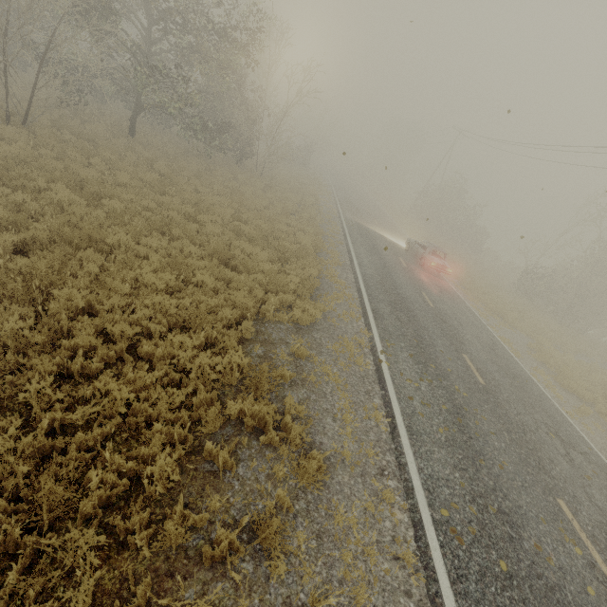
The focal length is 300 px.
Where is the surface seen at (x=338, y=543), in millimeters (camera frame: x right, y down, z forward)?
(499, 3463, 4371)

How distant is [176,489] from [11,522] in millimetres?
1753

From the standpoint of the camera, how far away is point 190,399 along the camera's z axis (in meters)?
5.43

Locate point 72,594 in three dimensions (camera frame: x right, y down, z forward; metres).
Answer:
(-2.23, 2.81, 2.93)

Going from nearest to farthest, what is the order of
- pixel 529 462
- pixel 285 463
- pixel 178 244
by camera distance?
pixel 285 463 → pixel 529 462 → pixel 178 244

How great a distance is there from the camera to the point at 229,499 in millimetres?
4309

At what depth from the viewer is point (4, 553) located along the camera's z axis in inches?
126

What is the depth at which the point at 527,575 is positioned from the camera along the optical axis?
4.86 metres

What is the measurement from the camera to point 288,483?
4.82 metres

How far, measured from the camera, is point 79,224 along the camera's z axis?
813cm

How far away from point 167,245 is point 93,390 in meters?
5.97

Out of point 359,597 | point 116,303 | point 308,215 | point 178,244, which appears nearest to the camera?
point 359,597

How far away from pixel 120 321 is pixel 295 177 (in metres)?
27.6

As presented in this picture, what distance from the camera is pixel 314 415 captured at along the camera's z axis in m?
6.18

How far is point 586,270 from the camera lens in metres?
21.2

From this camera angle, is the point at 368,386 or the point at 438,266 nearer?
the point at 368,386

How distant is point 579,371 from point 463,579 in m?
15.1

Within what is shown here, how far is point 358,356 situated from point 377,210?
30.7 metres

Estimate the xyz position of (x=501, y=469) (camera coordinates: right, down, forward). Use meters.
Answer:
(4.32, 3.62, 6.64)

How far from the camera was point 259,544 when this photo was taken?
3988mm

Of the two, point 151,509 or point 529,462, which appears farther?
point 529,462

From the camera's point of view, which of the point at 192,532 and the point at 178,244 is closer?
the point at 192,532

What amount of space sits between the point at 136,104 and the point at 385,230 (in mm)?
19302
